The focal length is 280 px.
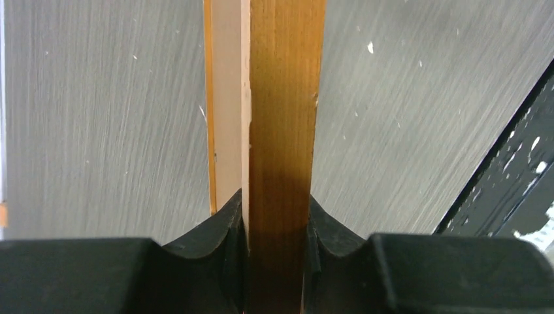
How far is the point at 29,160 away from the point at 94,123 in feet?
0.537

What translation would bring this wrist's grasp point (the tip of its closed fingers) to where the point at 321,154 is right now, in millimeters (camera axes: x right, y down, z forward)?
(65, -24, 247)

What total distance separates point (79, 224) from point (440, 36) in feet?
2.119

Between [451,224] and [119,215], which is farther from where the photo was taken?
[119,215]

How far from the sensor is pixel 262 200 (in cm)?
8.8

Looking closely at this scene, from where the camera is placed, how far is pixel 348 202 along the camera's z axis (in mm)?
414

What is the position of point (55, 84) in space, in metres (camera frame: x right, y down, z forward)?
(-0.344, -0.115, 0.434)

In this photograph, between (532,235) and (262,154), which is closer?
(262,154)

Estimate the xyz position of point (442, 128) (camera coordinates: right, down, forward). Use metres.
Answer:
(0.212, -0.039, 0.358)

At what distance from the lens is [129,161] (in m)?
0.456

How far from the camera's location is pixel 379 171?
15.37 inches

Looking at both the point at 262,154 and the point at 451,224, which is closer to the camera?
the point at 262,154

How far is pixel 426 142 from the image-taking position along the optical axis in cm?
36.8

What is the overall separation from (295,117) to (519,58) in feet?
1.238

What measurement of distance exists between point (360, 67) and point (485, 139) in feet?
0.599

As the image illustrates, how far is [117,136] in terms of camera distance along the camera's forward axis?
44.4 centimetres

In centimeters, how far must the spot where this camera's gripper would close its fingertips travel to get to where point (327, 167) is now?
26.3

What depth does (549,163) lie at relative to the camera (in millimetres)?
348

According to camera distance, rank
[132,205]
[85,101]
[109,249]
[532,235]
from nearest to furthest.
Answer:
[109,249]
[532,235]
[85,101]
[132,205]

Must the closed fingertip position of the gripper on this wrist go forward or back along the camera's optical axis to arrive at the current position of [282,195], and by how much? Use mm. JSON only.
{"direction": "back", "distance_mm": 60}

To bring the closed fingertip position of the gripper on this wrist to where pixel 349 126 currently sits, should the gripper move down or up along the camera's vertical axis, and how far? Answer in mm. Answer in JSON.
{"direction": "up", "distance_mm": 61}

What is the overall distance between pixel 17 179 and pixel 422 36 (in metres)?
0.691

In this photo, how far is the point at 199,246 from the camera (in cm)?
7.2

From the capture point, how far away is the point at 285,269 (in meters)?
0.099

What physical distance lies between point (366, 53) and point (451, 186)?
212 millimetres

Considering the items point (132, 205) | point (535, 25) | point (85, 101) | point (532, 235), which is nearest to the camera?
point (535, 25)

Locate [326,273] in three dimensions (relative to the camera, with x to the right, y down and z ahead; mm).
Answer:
(11, 26, 63)
